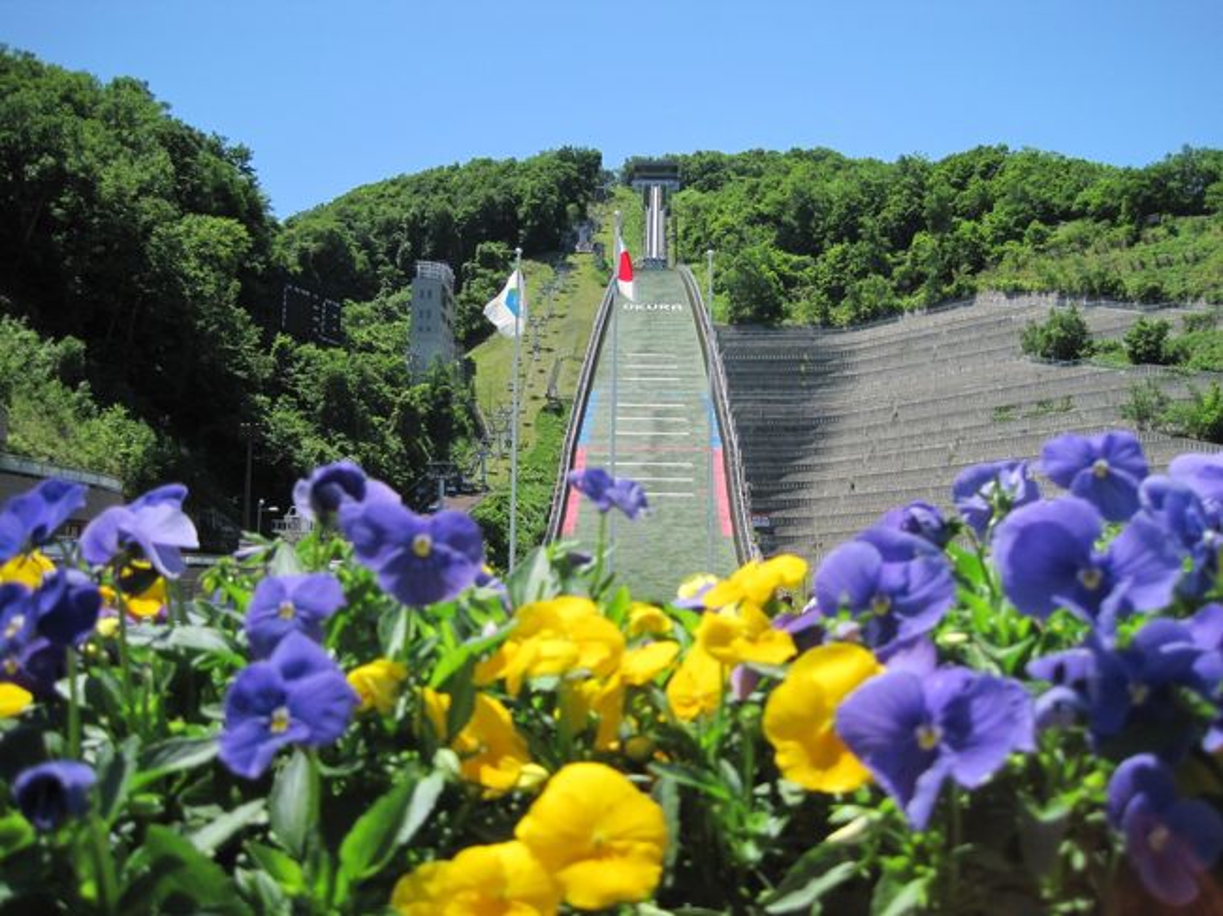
grip width for the purple pansy at [934, 732] = 0.062 m
depth to the purple pansy at [934, 732] = 0.628 m
